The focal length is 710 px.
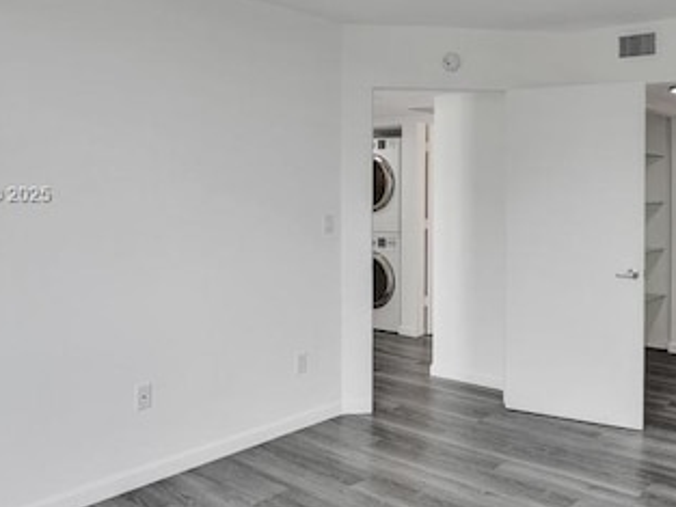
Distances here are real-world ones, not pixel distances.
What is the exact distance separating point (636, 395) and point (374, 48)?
2573mm

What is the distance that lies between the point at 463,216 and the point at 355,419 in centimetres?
163

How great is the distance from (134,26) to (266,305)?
5.14 ft

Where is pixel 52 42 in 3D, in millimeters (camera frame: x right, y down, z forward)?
(-1169, -897, 3157)

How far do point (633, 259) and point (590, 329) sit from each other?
1.62 feet

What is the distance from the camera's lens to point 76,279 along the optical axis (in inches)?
130

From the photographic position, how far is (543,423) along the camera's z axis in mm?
4178

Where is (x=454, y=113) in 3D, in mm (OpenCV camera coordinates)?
(862, -1031, 5075)

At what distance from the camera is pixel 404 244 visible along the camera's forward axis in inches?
267

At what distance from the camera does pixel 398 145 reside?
6823 millimetres

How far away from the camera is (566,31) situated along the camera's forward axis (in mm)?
4150

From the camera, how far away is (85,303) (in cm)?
335

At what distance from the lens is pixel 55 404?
3.28 m

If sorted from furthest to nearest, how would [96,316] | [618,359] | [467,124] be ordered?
[467,124], [618,359], [96,316]

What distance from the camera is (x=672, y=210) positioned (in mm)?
5604

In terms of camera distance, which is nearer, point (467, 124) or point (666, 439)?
point (666, 439)

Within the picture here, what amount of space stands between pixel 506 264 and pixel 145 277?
86.4 inches

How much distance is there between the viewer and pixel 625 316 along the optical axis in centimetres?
394

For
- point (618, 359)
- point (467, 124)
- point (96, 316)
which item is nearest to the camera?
point (96, 316)

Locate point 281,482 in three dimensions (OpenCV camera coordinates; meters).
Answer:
(-0.24, 1.07, 3.53)

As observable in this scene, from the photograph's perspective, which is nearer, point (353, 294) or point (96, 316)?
point (96, 316)

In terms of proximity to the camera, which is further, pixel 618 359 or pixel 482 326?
pixel 482 326

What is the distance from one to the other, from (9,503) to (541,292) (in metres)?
2.85
